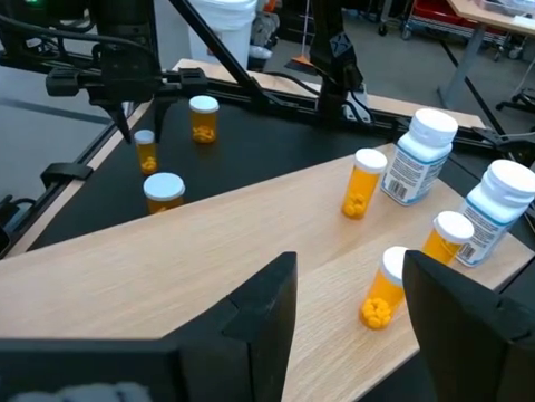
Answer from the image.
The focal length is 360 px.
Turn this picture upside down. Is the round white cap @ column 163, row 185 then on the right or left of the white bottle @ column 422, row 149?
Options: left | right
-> right
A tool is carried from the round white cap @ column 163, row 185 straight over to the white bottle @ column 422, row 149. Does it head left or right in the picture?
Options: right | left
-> right
